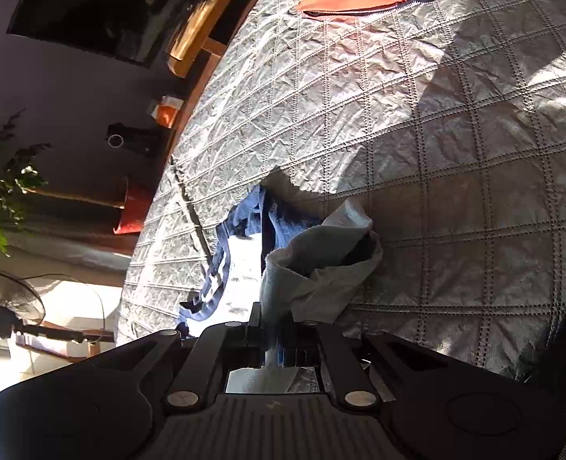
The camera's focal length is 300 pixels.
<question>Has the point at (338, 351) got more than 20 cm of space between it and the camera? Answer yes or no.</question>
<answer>no</answer>
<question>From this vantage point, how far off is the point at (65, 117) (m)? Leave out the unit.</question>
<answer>0.896</answer>
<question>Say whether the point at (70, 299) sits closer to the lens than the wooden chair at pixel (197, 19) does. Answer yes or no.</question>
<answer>no</answer>
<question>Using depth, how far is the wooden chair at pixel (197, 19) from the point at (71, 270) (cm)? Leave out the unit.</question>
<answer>119.5</answer>
